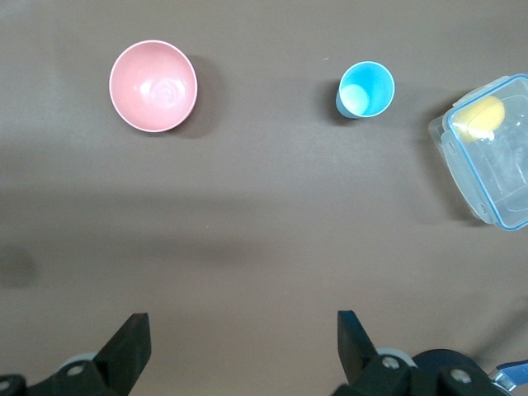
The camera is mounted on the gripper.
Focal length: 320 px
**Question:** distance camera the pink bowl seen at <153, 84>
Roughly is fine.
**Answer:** About 52 cm.

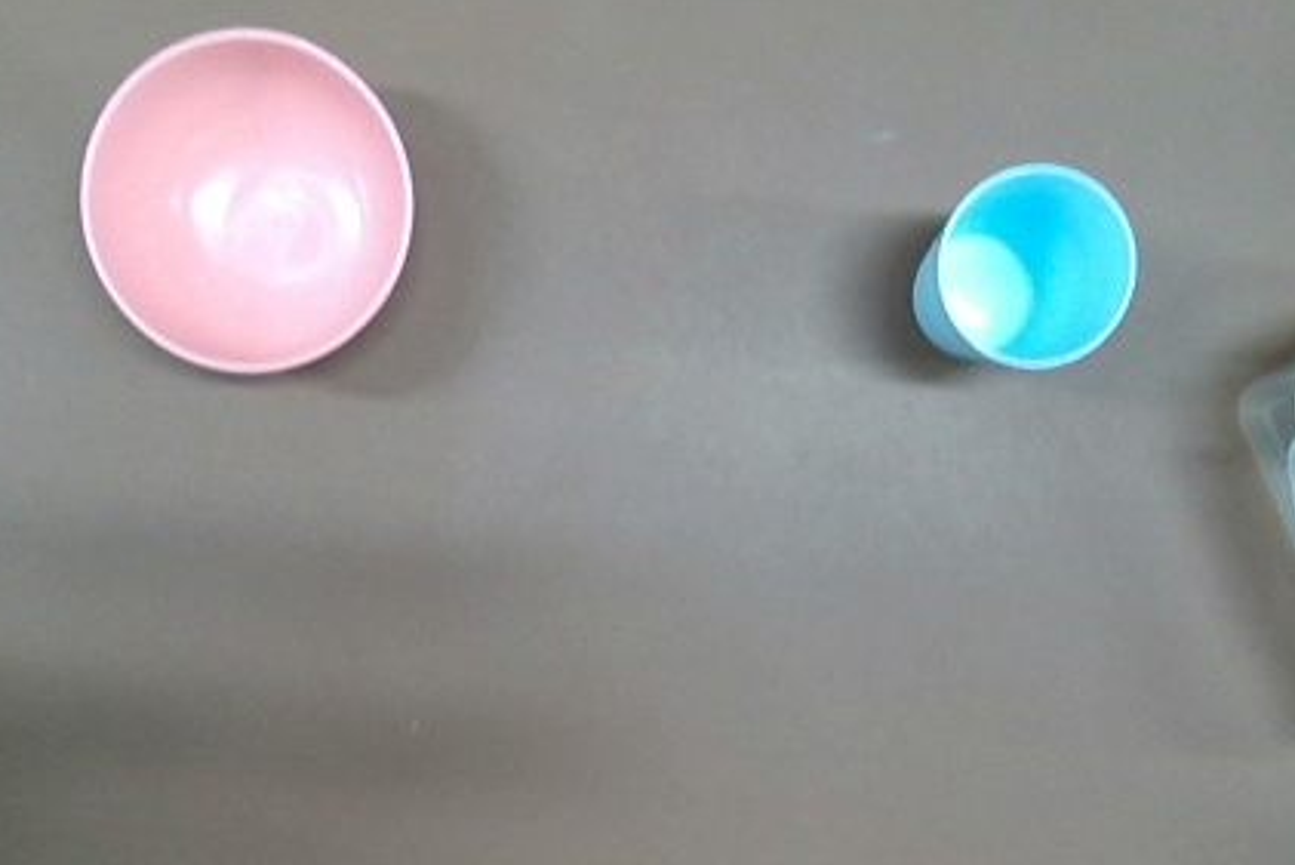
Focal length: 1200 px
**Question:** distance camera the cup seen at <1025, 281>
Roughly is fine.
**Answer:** About 52 cm.

